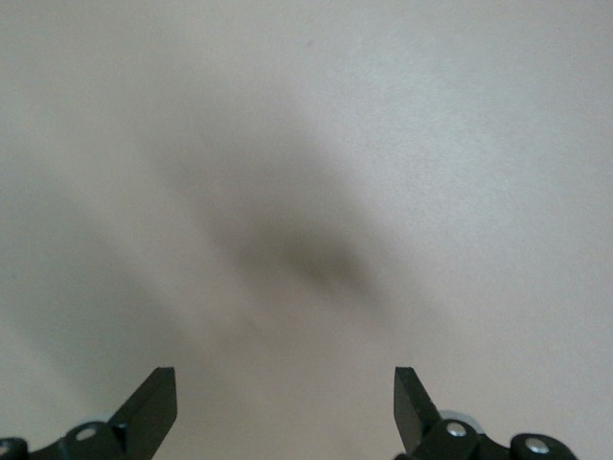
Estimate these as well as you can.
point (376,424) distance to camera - 0.29 metres
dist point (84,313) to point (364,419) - 0.24 metres
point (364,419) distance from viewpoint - 0.29 metres
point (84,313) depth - 0.30 metres
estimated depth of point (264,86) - 0.25 metres
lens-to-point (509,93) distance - 0.23 metres
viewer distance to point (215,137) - 0.26 metres
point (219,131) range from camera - 0.26 metres
